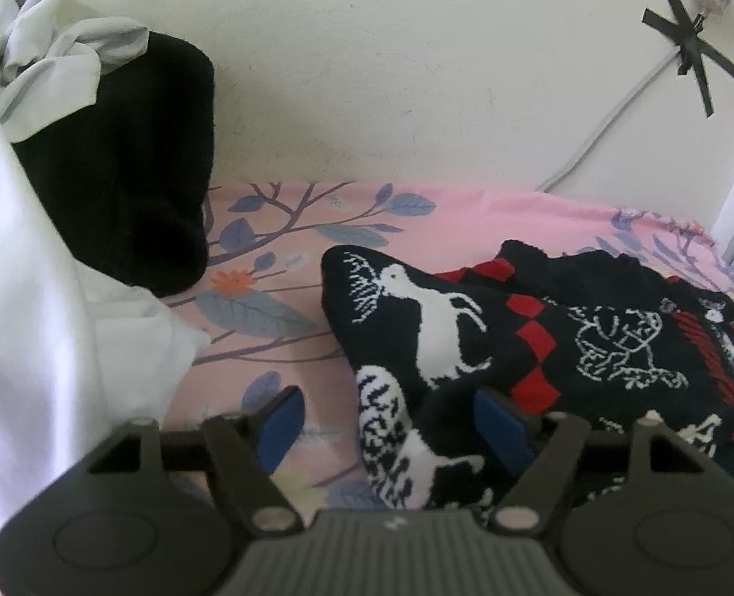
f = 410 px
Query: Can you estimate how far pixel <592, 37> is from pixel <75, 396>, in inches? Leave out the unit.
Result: 17.3
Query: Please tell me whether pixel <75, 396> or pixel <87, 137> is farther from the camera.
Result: pixel <87, 137>
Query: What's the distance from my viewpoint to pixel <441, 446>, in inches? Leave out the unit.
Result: 5.1
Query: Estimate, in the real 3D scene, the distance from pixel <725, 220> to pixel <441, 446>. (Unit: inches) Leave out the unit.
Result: 26.0
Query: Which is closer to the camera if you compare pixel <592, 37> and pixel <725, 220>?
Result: pixel <592, 37>
